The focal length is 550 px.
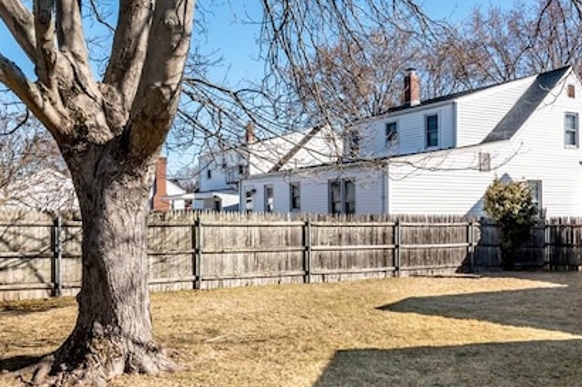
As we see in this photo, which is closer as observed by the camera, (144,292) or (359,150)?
(144,292)

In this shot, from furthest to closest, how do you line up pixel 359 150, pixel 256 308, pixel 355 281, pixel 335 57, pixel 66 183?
1. pixel 66 183
2. pixel 355 281
3. pixel 256 308
4. pixel 359 150
5. pixel 335 57

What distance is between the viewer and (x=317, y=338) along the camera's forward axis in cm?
726

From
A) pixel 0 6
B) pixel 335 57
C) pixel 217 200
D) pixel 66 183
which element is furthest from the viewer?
pixel 217 200

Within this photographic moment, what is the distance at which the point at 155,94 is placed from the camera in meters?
4.72

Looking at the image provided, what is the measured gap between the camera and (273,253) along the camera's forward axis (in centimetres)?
1331

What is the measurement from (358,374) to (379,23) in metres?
3.68

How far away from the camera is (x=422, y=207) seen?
17.5 metres

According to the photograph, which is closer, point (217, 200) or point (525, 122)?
point (525, 122)

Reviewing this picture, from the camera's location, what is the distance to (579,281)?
13201mm

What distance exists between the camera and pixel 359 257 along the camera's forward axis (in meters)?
14.4

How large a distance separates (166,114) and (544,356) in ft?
16.0

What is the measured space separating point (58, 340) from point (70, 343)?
6.34ft

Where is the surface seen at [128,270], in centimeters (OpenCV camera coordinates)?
(-156, 75, 546)

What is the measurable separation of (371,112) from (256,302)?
428cm

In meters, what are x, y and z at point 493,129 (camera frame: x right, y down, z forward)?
(7.51, -2.37, 20.06)

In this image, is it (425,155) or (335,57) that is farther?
(425,155)

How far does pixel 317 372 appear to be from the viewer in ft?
18.5

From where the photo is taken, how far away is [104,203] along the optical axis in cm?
539

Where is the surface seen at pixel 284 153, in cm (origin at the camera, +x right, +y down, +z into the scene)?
(-8, -59, 834)

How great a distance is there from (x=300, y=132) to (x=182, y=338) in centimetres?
310

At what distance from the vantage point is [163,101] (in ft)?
15.6

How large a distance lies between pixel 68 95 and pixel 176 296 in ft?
21.2
